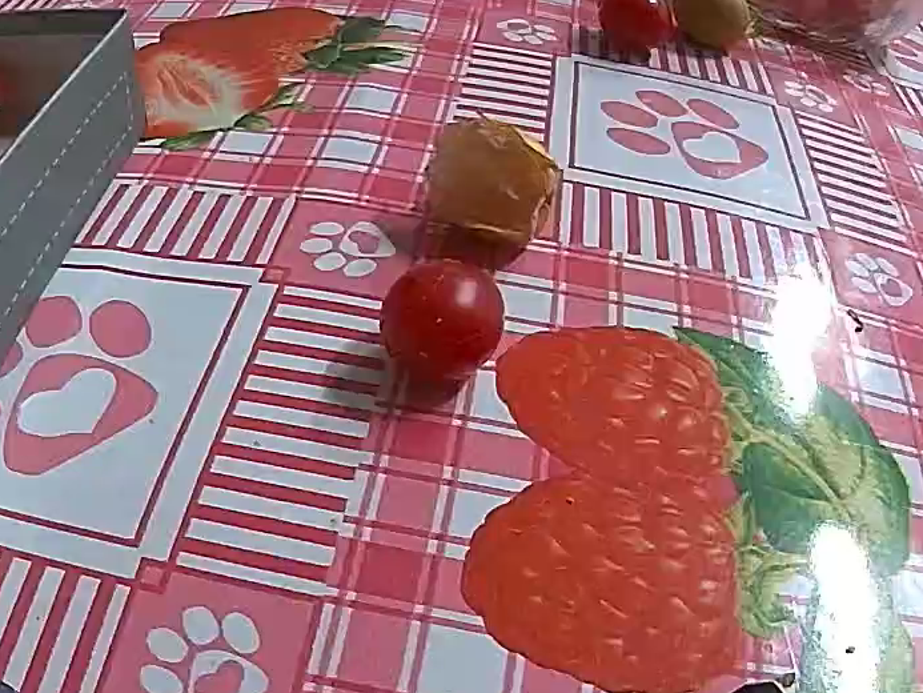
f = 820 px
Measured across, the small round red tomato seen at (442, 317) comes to two centimetres.
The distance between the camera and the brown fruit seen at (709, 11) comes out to twenty-three centimetres.
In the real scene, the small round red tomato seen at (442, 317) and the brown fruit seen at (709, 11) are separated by eighteen centimetres, point to point.
